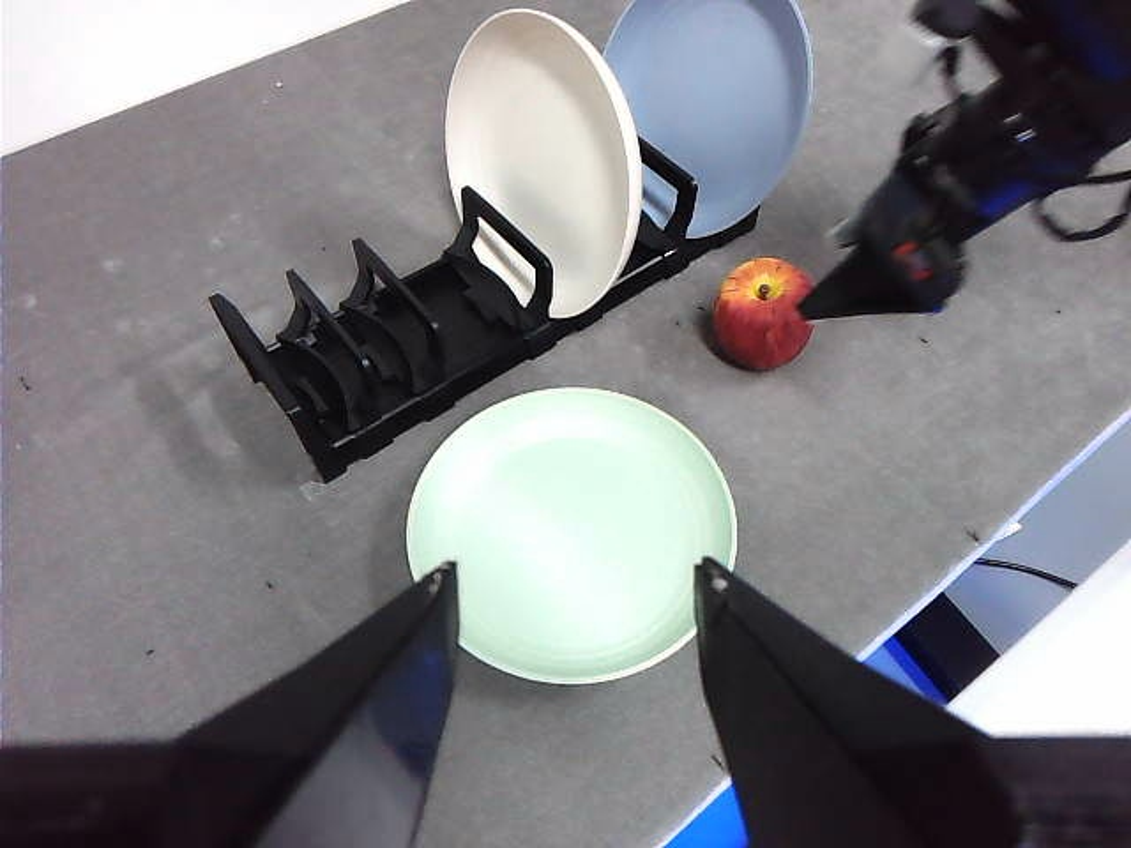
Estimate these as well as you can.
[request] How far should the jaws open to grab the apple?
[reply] 2.4in.
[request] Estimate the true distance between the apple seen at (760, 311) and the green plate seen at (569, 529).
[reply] 7.6in.
